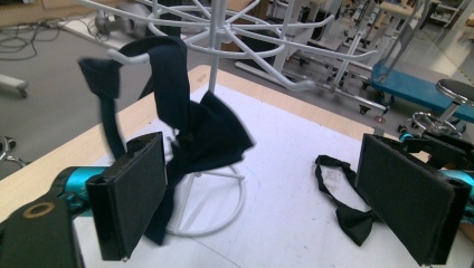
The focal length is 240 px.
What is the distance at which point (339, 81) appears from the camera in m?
1.991

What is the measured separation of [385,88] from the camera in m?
1.952

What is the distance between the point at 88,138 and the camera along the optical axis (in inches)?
14.37

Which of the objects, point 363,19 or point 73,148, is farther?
point 363,19

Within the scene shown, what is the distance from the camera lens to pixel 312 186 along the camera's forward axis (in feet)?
1.153

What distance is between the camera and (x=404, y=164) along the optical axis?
0.072m

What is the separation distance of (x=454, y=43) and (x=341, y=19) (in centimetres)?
222.3

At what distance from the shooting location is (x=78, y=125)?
1233 millimetres

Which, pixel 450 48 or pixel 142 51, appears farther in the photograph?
pixel 450 48

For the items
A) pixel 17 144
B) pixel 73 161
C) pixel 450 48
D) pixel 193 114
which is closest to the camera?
pixel 193 114

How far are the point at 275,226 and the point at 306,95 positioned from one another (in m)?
1.821

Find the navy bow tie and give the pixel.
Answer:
[185, 118]

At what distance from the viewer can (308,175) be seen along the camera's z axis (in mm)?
367

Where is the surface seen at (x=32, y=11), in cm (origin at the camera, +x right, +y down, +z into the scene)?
(-170.8, -101.8, 200.8)

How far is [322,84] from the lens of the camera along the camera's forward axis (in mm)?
2122

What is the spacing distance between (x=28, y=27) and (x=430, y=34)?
5.752 meters

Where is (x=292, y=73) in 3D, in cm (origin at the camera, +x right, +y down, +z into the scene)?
(51.7, -57.1, 227.4)

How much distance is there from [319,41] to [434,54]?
6.799 ft
